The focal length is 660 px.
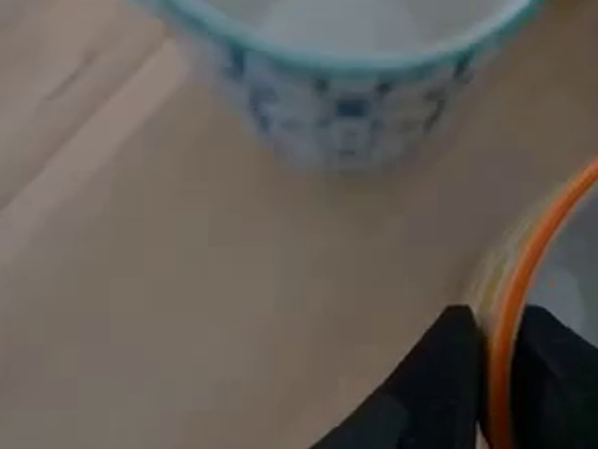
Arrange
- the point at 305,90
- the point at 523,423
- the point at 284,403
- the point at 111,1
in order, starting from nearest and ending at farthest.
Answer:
the point at 523,423
the point at 305,90
the point at 284,403
the point at 111,1

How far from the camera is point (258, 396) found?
20.1cm

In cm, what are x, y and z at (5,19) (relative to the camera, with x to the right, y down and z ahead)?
(-14.7, -10.6, 37.7)

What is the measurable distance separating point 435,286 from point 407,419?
5.46 inches

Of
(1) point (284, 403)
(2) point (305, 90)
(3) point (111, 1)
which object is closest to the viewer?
(2) point (305, 90)

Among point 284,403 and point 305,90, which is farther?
point 284,403

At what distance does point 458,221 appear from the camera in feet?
0.675

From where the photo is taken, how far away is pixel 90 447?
0.202 m

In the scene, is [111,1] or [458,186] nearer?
[458,186]

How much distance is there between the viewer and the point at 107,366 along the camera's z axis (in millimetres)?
207

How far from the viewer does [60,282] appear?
0.212 m

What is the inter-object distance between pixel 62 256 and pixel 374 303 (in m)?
0.093

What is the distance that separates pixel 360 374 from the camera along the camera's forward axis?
19.9 centimetres

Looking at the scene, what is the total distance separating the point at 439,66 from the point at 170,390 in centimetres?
13.7

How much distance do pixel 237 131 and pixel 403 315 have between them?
0.078m

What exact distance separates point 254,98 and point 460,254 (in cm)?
9.6

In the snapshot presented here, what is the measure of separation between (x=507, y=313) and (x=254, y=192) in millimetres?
135

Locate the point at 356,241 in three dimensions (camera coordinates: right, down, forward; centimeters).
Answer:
(1.8, 0.5, 20.8)

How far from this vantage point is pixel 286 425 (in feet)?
0.650

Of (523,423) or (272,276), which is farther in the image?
(272,276)

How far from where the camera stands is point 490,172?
208 mm

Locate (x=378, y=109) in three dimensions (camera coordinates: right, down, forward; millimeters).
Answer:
(15, -22, 125)

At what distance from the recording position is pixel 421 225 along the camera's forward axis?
206 millimetres
